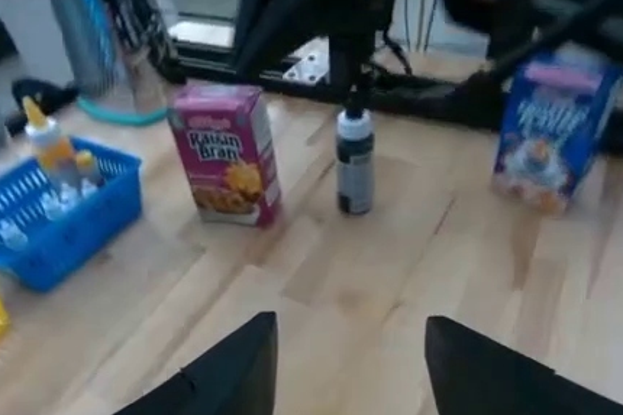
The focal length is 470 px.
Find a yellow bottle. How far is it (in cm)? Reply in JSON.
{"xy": [55, 153], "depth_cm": 42.4}
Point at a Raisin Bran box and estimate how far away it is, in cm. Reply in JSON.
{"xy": [216, 114], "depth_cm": 36.9}
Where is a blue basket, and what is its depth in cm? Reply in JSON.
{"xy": [68, 239], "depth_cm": 40.3}
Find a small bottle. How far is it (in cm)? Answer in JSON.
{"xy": [355, 125], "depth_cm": 38.8}
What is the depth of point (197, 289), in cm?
39.9
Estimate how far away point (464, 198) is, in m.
0.46
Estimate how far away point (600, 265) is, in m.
0.38
